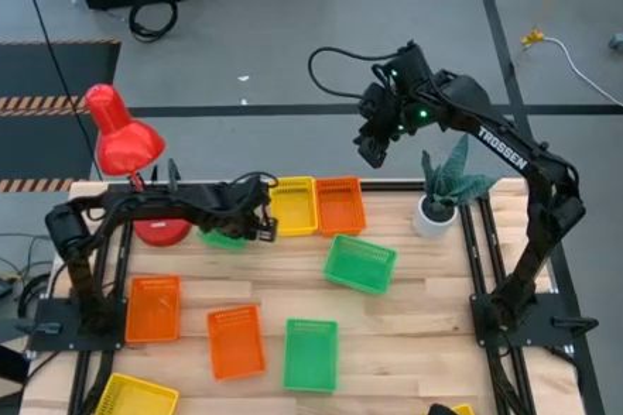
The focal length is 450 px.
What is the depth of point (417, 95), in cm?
74.4
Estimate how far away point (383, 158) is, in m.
0.847
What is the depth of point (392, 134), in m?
0.856
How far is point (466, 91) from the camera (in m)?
0.708
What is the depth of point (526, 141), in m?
0.685
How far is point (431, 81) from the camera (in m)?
0.744
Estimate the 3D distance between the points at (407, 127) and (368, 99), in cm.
8.9
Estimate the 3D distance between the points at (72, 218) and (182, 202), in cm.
18.4
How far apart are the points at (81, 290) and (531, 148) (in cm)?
80.8
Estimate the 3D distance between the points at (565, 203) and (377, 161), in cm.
31.7
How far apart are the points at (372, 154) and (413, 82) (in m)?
0.141
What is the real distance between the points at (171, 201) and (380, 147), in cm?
39.7
